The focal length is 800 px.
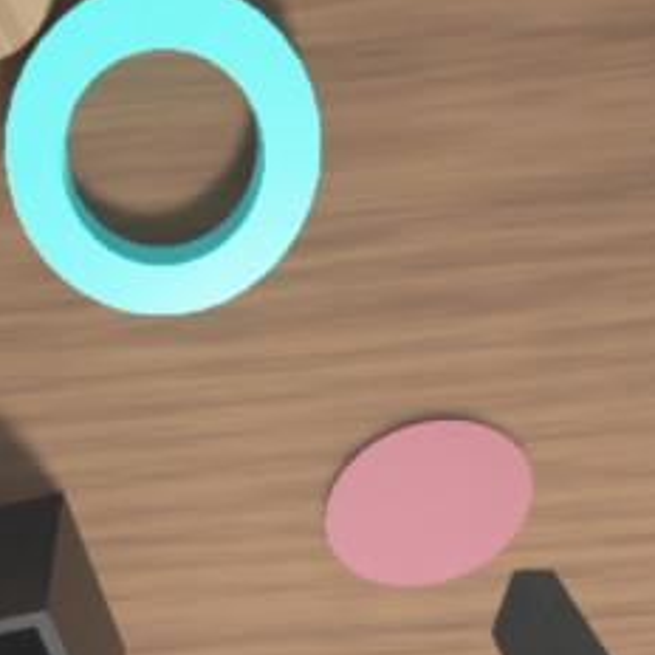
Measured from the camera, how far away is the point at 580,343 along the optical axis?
406mm

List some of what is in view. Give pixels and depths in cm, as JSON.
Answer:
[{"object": "coaster", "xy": [427, 501], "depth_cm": 42.3}]

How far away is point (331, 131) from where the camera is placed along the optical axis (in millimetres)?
346

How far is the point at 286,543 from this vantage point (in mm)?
423

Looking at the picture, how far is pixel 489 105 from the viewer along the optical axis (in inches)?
14.00

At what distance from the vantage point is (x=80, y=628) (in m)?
0.35

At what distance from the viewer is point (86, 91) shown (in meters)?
0.32

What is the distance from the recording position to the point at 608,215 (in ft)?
1.26

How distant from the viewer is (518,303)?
39.2 cm
